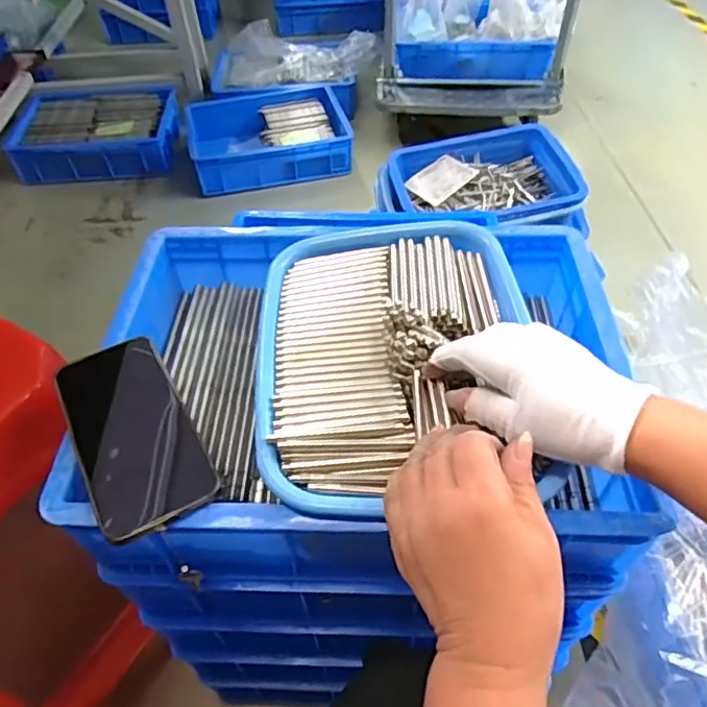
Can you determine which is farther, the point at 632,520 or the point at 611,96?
the point at 611,96

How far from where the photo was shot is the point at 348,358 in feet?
1.54

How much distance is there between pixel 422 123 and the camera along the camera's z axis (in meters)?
1.61

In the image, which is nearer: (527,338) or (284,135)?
(527,338)

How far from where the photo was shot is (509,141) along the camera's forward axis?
43.93 inches

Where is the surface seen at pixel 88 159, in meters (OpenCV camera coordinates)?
(-0.676, -0.495, 1.525)

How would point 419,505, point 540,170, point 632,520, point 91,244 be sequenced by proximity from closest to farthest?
point 419,505
point 632,520
point 540,170
point 91,244

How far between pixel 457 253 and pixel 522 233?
3.09 inches

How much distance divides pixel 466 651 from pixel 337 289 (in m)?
0.32

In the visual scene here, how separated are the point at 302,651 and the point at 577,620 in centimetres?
26.5

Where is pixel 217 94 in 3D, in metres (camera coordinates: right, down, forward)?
(-0.380, -0.723, 1.673)

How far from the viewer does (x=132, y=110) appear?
1695 mm

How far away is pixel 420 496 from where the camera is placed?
13.19 inches

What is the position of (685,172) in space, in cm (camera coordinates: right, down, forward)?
(83.3, -45.4, 150.2)

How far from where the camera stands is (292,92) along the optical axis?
1585mm

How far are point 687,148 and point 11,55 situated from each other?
195.7cm

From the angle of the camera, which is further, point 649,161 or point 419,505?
point 649,161

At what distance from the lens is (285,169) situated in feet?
4.84

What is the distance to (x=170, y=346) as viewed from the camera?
55.6 cm

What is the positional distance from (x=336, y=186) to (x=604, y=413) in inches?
51.44

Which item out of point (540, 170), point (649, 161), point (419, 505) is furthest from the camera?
point (649, 161)

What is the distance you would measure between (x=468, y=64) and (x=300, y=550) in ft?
4.51

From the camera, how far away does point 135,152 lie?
59.97 inches
